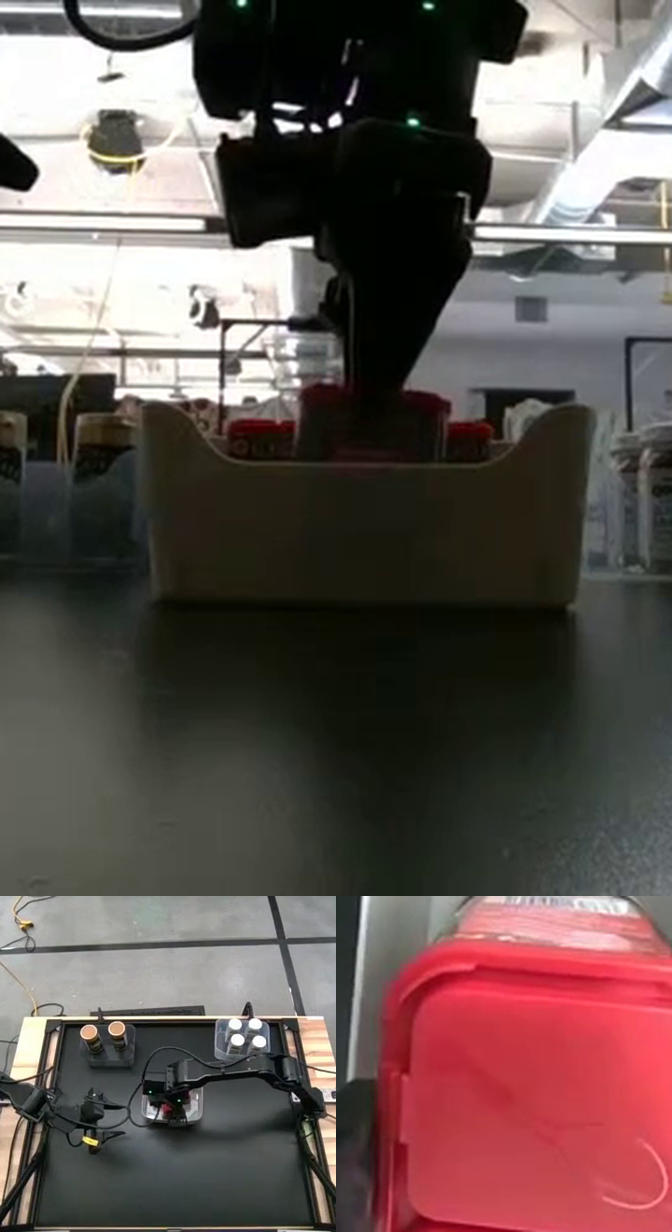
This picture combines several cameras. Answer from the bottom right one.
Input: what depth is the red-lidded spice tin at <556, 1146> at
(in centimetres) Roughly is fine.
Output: around 10cm
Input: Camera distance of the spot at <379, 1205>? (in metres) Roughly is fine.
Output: around 0.10m
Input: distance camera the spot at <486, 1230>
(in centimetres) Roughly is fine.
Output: around 10cm
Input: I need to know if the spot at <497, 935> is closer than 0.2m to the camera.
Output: yes
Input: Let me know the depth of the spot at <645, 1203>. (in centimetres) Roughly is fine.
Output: around 10cm
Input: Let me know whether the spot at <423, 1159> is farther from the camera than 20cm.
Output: no
